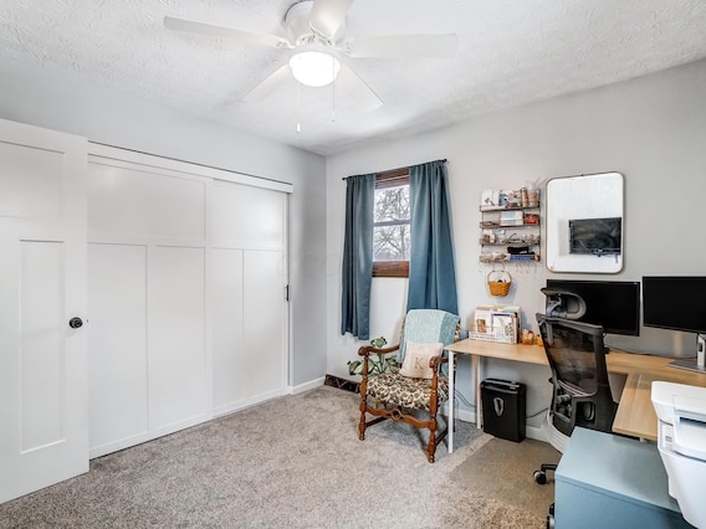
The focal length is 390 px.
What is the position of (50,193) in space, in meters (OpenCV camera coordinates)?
(-1.80, -0.42, 2.33)

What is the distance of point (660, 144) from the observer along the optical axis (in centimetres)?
247

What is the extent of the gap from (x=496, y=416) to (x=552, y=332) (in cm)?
108

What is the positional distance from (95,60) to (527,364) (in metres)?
3.55

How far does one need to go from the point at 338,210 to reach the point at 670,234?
2809 mm

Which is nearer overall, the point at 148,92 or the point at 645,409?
the point at 645,409

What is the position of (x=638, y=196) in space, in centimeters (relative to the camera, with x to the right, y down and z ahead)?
(186, -44, 255)

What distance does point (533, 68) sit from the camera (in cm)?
244

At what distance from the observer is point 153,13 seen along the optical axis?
1.91m

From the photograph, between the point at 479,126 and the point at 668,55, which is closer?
the point at 668,55

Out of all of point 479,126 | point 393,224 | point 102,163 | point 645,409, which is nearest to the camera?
point 645,409

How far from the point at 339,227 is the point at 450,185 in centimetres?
131

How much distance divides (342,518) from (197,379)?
5.74 feet

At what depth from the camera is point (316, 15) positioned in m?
1.60

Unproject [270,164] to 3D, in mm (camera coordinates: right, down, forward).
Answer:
(-798, -965, 3778)

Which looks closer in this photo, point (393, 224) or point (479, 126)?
point (479, 126)

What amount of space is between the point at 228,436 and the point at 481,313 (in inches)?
84.8

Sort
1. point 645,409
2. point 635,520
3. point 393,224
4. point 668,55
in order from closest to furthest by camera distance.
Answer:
point 635,520, point 645,409, point 668,55, point 393,224

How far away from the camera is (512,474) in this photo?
7.83 ft

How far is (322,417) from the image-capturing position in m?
3.32

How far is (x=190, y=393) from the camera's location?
3.17 meters

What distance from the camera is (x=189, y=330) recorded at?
10.4 feet

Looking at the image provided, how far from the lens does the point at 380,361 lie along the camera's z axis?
3.35m
